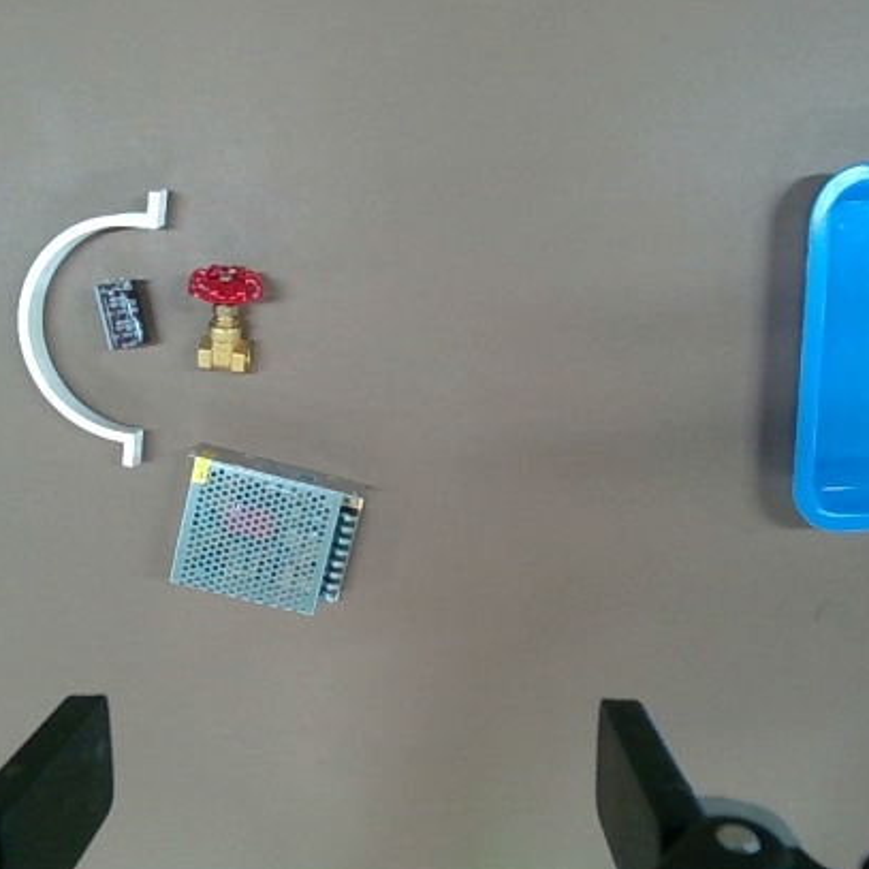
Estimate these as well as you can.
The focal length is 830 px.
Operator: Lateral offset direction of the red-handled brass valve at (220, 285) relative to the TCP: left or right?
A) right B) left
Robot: B
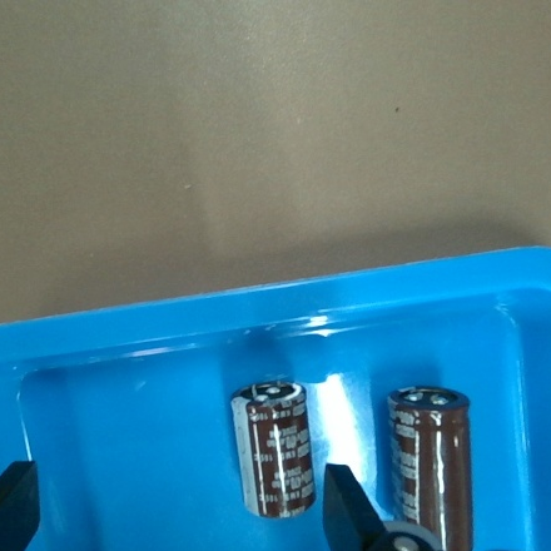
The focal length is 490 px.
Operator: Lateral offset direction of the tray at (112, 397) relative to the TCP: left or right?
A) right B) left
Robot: B
